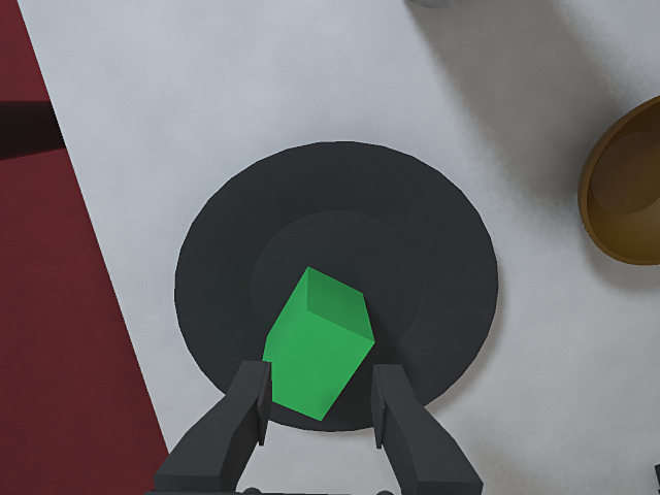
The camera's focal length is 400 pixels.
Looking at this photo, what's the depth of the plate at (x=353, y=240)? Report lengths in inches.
10.0
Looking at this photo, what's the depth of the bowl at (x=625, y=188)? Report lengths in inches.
9.8
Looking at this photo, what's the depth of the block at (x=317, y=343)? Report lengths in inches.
8.3
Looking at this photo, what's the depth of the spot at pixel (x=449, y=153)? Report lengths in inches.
9.5
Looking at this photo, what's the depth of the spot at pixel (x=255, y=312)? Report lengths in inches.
10.6
